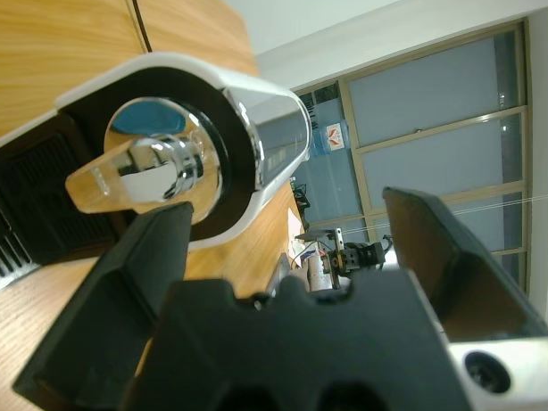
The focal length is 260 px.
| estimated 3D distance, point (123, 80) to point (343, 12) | 2.3 meters. |
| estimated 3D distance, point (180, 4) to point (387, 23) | 1.8 meters. |
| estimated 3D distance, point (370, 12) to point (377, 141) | 0.9 meters. |
